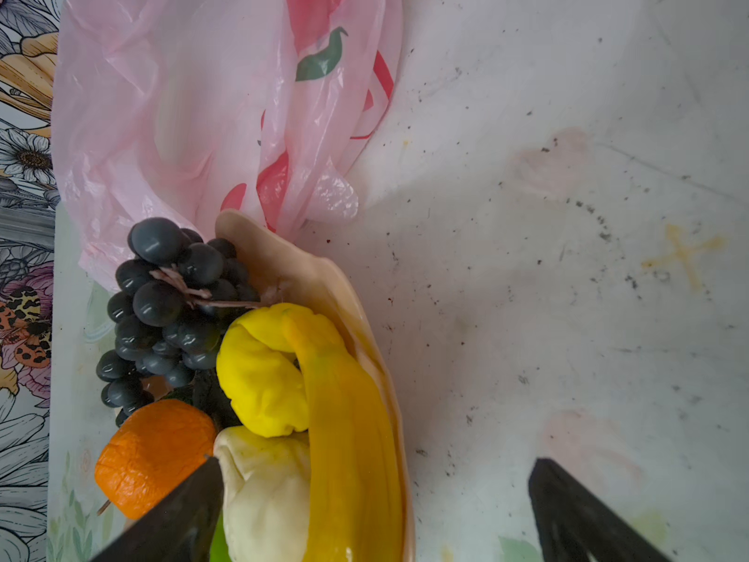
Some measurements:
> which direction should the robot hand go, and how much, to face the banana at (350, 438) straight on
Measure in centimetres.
0.8 to the left, 0.0 up
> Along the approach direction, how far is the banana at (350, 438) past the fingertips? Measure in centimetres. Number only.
1.3
